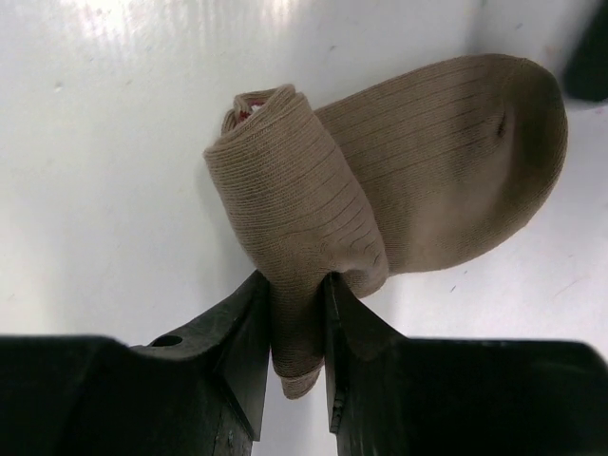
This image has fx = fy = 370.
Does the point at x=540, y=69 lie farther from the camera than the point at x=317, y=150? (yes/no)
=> Yes.
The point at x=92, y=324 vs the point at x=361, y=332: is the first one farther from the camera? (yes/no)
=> Yes.
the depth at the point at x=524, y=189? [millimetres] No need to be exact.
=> Looks like 154 millimetres.
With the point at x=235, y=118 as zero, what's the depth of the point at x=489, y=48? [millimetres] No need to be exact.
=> Around 34 millimetres deeper.
